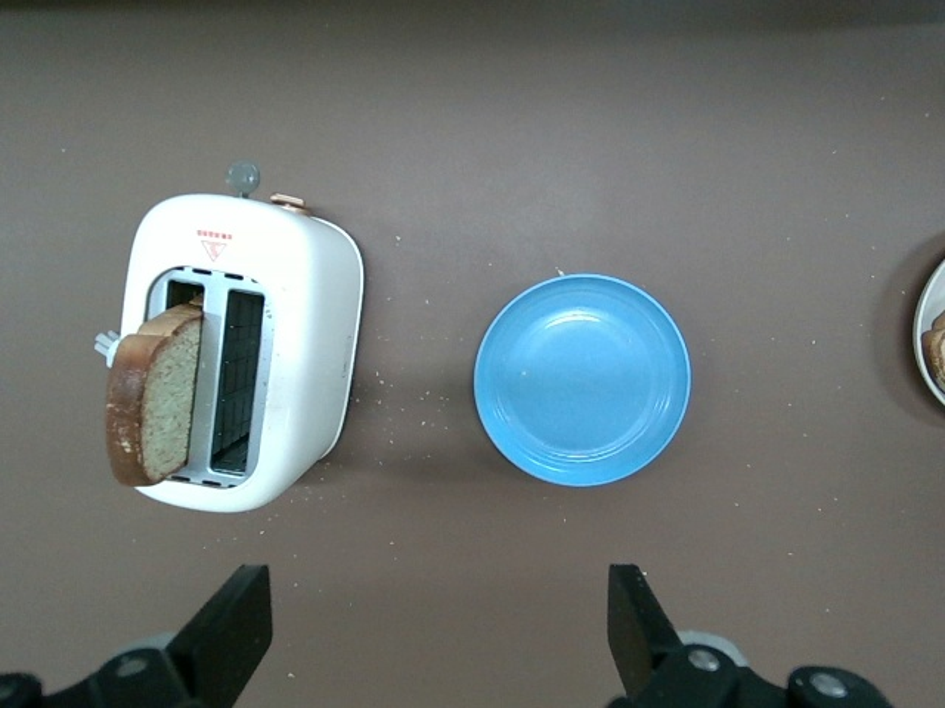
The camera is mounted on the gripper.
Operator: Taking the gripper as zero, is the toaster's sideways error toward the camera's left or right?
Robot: left
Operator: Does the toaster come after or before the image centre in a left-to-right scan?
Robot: before
